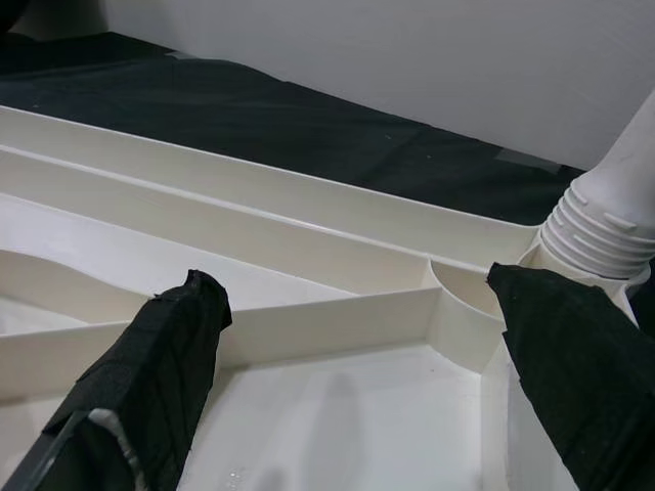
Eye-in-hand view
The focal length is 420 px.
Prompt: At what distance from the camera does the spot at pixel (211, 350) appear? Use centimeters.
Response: About 9.2 cm.

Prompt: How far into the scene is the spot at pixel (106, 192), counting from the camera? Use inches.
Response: About 10.3 in.

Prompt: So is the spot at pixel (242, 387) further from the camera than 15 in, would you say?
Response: Nope.

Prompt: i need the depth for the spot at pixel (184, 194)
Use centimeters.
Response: About 25.5 cm.

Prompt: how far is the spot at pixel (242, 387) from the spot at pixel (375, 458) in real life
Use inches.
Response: About 2.4 in.

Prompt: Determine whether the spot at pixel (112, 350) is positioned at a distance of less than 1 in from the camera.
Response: Nope.

